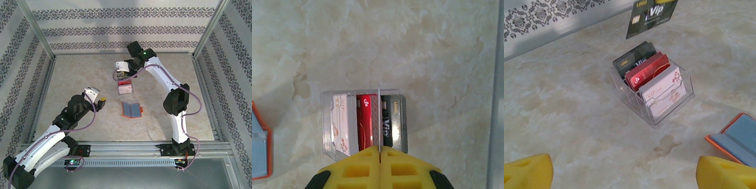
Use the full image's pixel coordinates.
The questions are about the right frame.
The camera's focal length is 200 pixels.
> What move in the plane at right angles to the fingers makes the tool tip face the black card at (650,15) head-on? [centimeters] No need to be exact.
3 to the right, then 5 up
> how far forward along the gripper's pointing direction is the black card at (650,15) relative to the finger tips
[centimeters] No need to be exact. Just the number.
20
